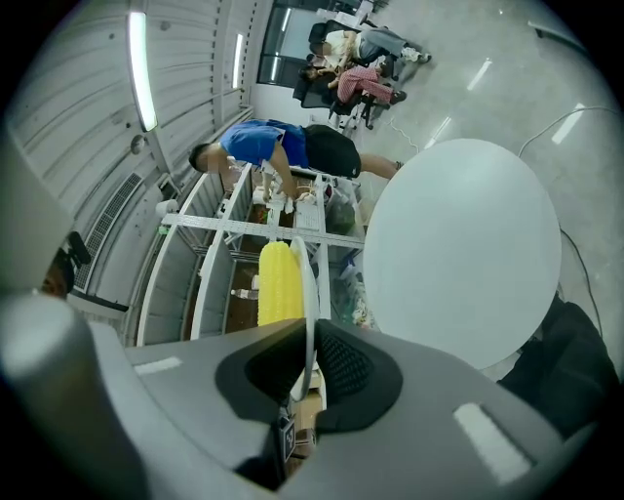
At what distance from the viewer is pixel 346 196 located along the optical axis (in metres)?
1.53

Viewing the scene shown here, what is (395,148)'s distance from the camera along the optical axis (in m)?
1.17

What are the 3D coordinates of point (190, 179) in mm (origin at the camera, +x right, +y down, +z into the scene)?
(-1810, -1012, 1682)

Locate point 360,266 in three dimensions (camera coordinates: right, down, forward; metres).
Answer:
(0.419, 0.163, 1.278)

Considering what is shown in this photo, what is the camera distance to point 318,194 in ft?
4.90

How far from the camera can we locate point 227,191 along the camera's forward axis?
1.89 m

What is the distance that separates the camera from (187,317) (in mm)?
1112

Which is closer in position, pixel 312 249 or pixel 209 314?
pixel 209 314

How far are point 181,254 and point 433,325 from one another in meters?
1.65

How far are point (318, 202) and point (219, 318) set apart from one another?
4.750ft

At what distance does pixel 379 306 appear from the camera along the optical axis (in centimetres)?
38.1

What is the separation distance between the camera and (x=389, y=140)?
4.081ft

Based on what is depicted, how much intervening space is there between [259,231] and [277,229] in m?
0.14

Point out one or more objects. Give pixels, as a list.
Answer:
- round white table (459,243)
- corn (279,283)
- plate (310,283)

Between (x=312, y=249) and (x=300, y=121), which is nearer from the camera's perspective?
(x=312, y=249)

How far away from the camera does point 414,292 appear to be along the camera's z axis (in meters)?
0.28

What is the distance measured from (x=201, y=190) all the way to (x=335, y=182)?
1420mm

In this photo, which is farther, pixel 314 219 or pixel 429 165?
pixel 314 219
